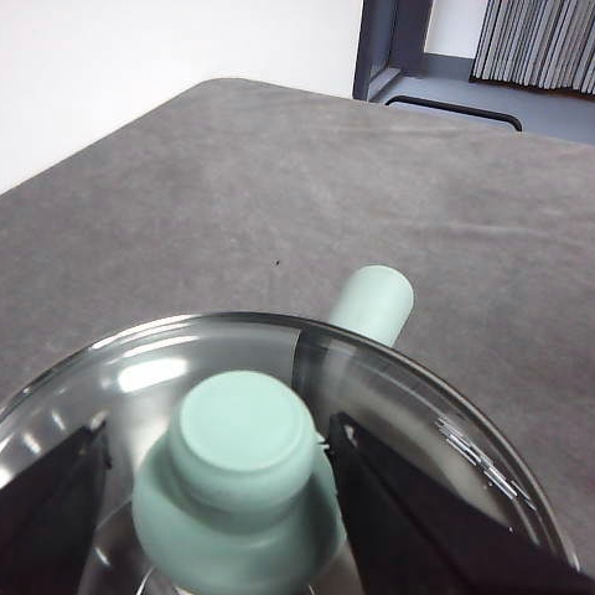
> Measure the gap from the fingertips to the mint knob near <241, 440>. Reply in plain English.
Straight-line range from the fingertips to the mint knob near <241, 440>: 0.013 metres.
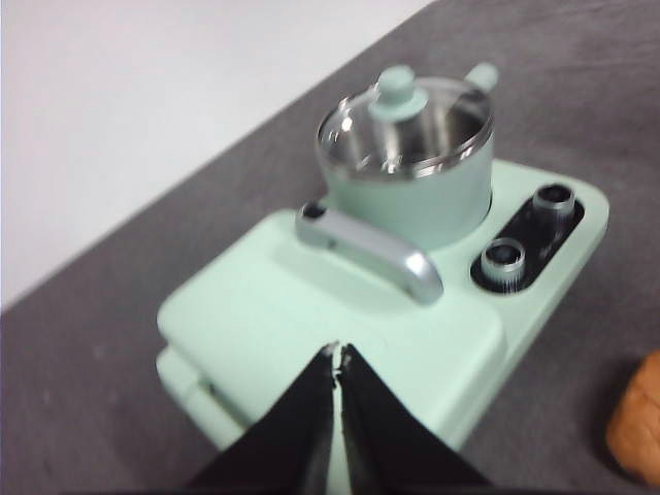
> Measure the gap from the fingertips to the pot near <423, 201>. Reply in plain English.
Straight-line range from the fingertips to the pot near <423, 201>: 0.274 metres.
